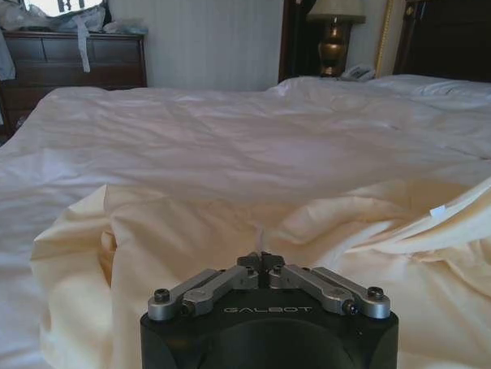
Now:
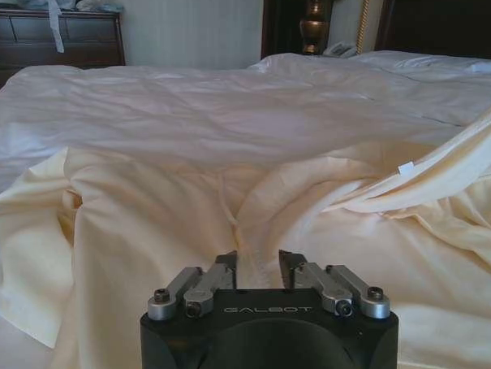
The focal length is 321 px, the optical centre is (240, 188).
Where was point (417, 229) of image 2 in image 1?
[447, 274]
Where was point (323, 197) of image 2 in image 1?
[351, 239]
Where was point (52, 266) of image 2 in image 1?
[94, 311]
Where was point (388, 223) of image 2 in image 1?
[417, 266]
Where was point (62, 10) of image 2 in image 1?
[90, 33]
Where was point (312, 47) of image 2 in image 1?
[329, 69]
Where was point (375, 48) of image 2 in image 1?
[393, 72]
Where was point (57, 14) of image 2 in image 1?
[85, 36]
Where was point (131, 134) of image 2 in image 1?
[158, 163]
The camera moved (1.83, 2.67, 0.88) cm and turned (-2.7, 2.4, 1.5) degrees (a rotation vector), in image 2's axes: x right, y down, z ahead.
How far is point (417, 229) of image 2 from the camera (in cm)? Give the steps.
Same point in image 1: (447, 274)
Lens distortion: small
Without the rotation = (447, 274) rotated by (2.7, -2.4, -1.5) degrees = (428, 251)
Disparity in y = 251 − 229 = 22 px
Pixels from centre = 251 − 188 = 63 px
Depth = (focal length × move down − pixels from centre × move ahead) ÷ disparity = (321 × 2.67 − 63 × 0.88) ÷ 22 = (857.07 − 55.44) ÷ 22 = 801.63 ÷ 22 = 36.4 cm
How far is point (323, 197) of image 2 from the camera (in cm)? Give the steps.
Same point in image 1: (351, 239)
Lens distortion: small
Without the rotation = (351, 239) rotated by (2.7, -2.4, -1.5) degrees = (337, 220)
Disparity in y = 220 − 197 = 23 px
Pixels from centre = 220 − 188 = 32 px
Depth = (focal length × move down − pixels from centre × move ahead) ÷ disparity = (321 × 2.67 − 32 × 0.88) ÷ 23 = (857.07 − 28.16) ÷ 23 = 828.91 ÷ 23 = 36.0 cm
